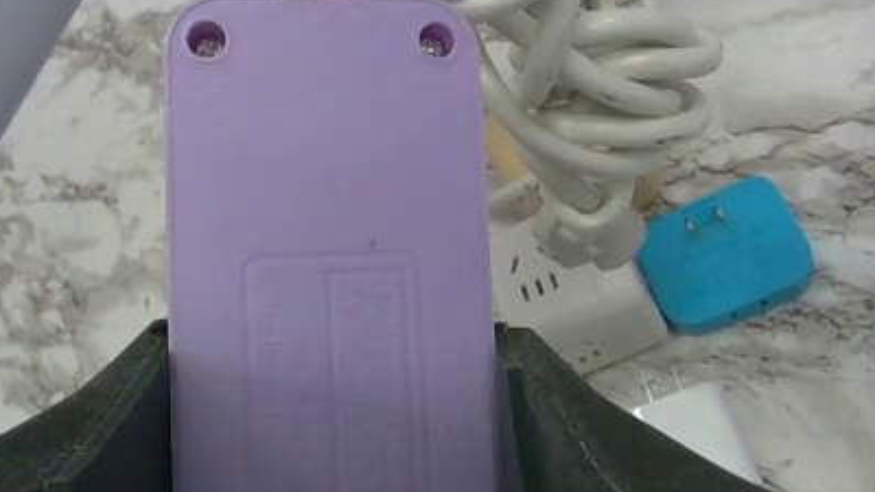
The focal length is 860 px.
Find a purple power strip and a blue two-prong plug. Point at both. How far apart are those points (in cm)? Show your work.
Purple power strip: pixel (331, 320), depth ~ 12.9 cm
Blue two-prong plug: pixel (725, 259), depth ~ 35.9 cm
Difference in the image plane ~ 14.8 cm
Depth difference = 35.9 - 12.9 = 23.0 cm
Total distance = sqrt(difference in the image plane**2 + depth difference**2) = sqrt(14.8**2 + 23.0**2) = 27.4 cm
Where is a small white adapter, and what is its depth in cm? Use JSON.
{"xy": [598, 318], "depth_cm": 33.7}
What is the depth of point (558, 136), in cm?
19.8
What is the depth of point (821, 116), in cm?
38.2
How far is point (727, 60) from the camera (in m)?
0.417
